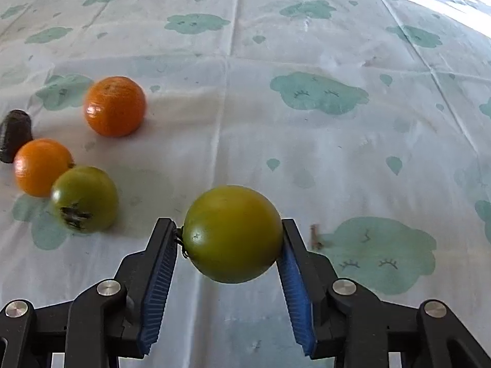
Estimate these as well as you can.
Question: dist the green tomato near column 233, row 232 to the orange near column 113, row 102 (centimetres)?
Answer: 12.5 cm

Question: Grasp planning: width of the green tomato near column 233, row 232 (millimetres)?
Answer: 34 mm or so.

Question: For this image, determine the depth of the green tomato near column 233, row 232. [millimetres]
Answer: It's roughly 97 mm from the lens.

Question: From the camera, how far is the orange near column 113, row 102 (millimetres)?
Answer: Approximately 185 mm.

